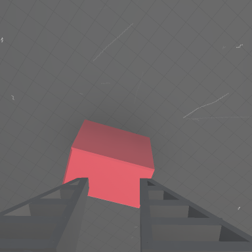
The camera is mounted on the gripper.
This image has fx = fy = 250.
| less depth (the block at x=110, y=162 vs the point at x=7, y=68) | The block at x=110, y=162. |
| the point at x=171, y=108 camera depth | 18.1 cm. |
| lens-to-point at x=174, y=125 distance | 18.6 cm. |
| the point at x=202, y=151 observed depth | 19.4 cm. |
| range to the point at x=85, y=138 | 15.8 cm. |
